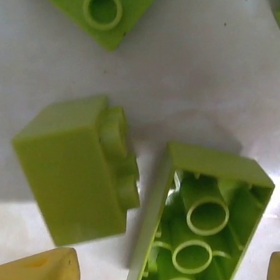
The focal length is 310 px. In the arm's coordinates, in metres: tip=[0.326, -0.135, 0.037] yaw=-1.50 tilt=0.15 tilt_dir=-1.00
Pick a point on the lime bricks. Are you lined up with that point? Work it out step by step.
Lime bricks: pixel (76, 170)
Where the gripper would land: (172, 253)
Error right in the image ≈ -0.025 m
Error up in the image ≈ 0.036 m
Image right, in the arm's axes = (cos(yaw), sin(yaw)) = (cos(-1.50), sin(-1.50)) = (0.071, -0.997)
Image up, in the arm's axes = (-sin(yaw), cos(yaw)) = (0.997, 0.071)
Move = error right · image right + error up · image up = -0.025 · (0.071, -0.997) + 0.036 · (0.997, 0.071) = (0.034, 0.027) m
Goal = tip + move = (0.326, -0.135) + (0.034, 0.027) = (0.360, -0.108) m
Distance to move = √(0.034² + 0.027²) = 0.043 m
Lined up (within 0.02 m)? 0.043 ≥ 0.02, so no
